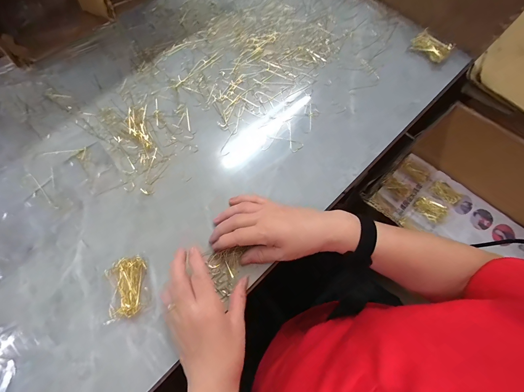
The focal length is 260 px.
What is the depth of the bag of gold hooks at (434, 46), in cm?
47.2
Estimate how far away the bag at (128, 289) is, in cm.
32.9
